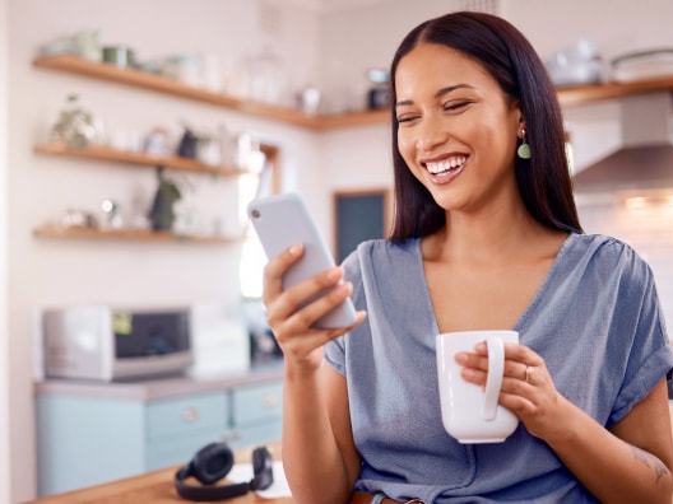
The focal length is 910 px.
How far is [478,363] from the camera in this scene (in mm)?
1047

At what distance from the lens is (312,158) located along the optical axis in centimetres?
610

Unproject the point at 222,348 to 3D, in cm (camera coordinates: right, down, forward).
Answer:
(-56, 48, 451)

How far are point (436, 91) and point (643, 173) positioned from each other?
3.66m

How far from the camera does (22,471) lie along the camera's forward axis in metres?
3.99

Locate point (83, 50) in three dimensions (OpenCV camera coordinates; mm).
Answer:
(-1156, -923, 4151)

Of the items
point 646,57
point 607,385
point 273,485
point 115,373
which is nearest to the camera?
point 607,385

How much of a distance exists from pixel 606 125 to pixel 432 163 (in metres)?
4.18

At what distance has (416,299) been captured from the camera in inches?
51.7

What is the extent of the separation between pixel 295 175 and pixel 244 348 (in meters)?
1.63

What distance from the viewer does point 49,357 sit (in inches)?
162

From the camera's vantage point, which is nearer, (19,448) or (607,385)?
(607,385)

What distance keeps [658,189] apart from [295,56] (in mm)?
2555

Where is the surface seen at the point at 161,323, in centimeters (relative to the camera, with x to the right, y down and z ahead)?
(-81, 33, 420)

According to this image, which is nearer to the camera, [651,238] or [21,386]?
[21,386]

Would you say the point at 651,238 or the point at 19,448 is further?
the point at 651,238

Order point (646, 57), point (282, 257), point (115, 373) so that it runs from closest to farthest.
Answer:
point (282, 257) < point (115, 373) < point (646, 57)

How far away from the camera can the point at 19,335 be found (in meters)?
4.04

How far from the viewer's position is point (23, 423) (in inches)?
158

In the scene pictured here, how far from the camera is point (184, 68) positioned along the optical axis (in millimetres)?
4777

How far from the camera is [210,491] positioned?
5.09 ft

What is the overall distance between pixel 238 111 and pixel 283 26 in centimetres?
87

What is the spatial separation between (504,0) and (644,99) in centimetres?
110
